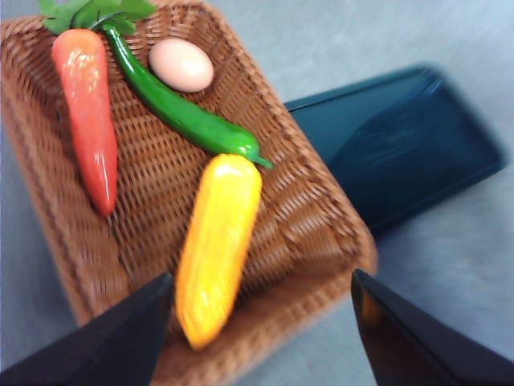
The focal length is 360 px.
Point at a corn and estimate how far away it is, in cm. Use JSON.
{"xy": [218, 237], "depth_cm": 25.8}
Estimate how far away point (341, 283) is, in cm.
25.4
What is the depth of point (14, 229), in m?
0.281
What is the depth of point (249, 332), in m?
0.228
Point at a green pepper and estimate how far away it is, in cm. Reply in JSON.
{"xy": [206, 129], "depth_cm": 31.3}
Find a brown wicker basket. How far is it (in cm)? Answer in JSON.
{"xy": [311, 239], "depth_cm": 30.2}
